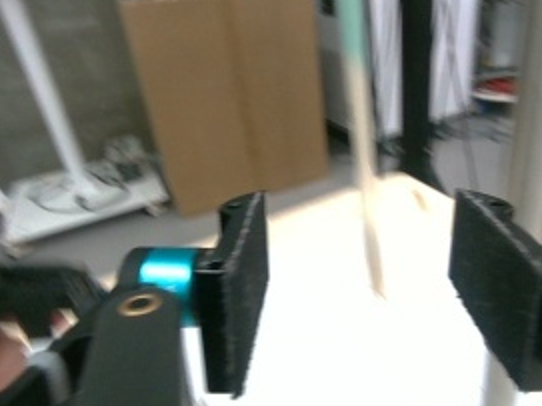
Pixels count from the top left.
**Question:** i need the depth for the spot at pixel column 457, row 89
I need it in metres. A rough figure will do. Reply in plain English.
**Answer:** Looking through the camera, the spot at pixel column 457, row 89 is about 2.4 metres away.

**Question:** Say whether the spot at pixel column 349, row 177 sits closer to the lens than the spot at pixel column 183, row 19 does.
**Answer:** no

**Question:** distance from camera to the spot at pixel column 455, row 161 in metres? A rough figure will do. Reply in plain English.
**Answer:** From where the picture was taken, the spot at pixel column 455, row 161 is about 2.2 metres away.

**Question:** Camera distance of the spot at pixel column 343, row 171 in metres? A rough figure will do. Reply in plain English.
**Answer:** The camera sees the spot at pixel column 343, row 171 at a depth of 2.2 metres.

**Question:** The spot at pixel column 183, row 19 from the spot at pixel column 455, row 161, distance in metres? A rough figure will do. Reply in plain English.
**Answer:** The Euclidean distance from the spot at pixel column 183, row 19 to the spot at pixel column 455, row 161 measures 1.5 metres.

